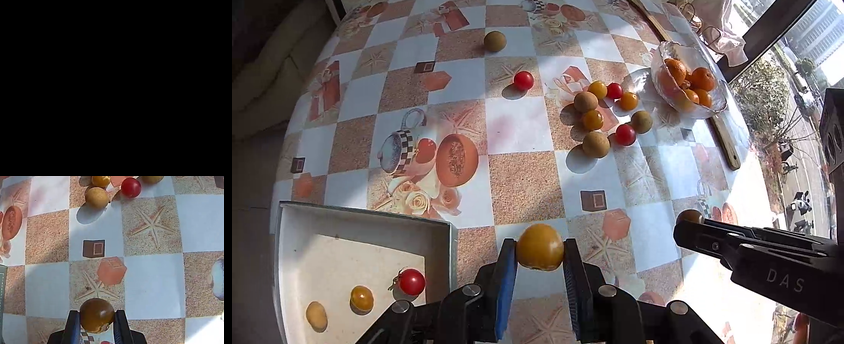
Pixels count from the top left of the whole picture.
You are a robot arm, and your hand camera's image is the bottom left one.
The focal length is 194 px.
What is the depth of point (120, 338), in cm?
8.9
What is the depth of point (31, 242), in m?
0.24
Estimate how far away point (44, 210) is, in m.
0.24
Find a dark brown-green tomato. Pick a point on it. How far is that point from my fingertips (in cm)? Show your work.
Where the fingertips would meet: pixel (97, 321), depth ≈ 12.9 cm
Dark brown-green tomato: pixel (97, 315), depth ≈ 11.4 cm
Ahead = object depth − fingertip depth = 11.4 − 12.9 = -1.5 cm
Right of the fingertips ≈ 0.0 cm
Down from the fingertips ≈ -0.8 cm
Total distance = √(ahead² + right² + down²) = √((-1.5)² + 0.0² + (-0.8)²) = 1.7 cm
